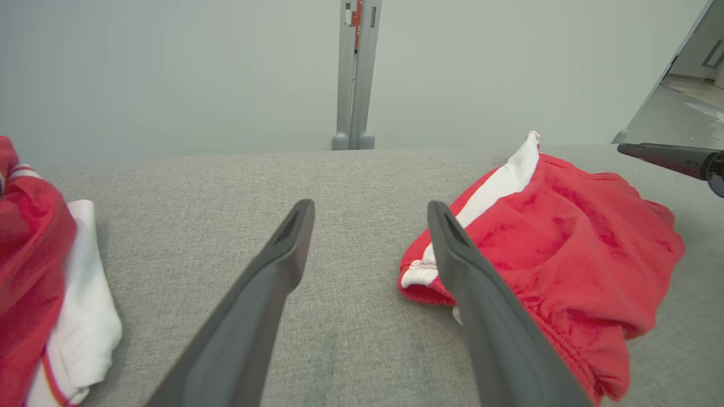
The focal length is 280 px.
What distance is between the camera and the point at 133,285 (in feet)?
0.567

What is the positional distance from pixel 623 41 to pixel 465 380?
38.97 inches

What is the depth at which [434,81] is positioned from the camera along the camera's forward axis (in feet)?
2.097

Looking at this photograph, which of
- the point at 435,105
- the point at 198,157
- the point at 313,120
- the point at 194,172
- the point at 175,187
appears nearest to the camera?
the point at 175,187

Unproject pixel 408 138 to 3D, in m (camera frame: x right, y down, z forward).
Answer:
(0.122, -0.146, 0.720)

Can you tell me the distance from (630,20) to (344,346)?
3.334ft

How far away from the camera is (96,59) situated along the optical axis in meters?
0.450

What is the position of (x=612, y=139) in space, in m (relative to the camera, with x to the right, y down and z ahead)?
(0.885, -0.191, 0.942)

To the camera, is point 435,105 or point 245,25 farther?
point 435,105

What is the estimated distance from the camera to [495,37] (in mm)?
608

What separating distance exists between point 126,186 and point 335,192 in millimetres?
195

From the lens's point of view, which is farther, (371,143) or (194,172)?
(371,143)

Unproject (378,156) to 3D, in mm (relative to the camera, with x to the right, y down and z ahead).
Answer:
(21, -48, 349)

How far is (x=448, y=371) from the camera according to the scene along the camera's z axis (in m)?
0.151

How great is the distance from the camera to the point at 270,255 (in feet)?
0.251

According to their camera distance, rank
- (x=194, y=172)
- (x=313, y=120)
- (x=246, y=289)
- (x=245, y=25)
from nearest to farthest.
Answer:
1. (x=246, y=289)
2. (x=194, y=172)
3. (x=245, y=25)
4. (x=313, y=120)

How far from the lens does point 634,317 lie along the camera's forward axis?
133 mm

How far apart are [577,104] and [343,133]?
70.4 centimetres

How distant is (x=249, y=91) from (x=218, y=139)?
12.9 cm

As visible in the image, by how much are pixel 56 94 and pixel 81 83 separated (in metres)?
0.053

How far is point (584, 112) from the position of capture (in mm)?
824

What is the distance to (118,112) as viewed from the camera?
1.666 feet

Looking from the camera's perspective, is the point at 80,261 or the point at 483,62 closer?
the point at 80,261
